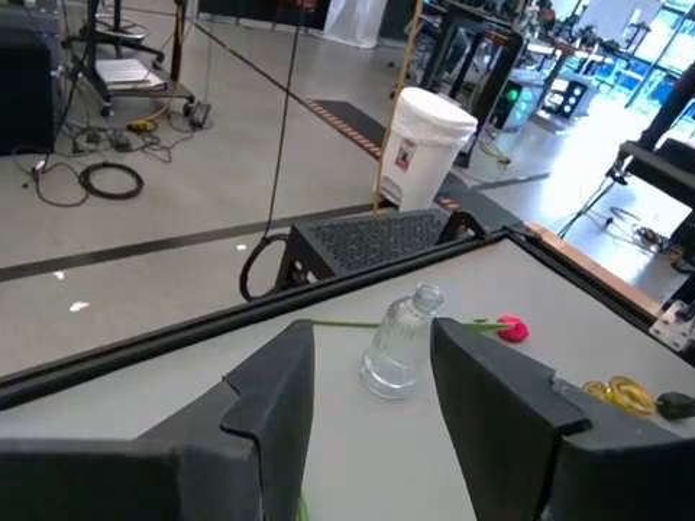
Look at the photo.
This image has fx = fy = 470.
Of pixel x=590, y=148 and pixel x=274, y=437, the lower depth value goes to pixel x=274, y=437.
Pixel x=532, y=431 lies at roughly 0.06 m from the camera.
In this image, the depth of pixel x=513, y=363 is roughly 0.08 m.
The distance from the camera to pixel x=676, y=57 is 4.35 m.
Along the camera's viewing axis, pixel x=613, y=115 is 4.92 m out.
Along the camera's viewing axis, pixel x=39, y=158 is 2.13 m out.
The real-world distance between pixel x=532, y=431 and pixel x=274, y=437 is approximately 0.04 m.
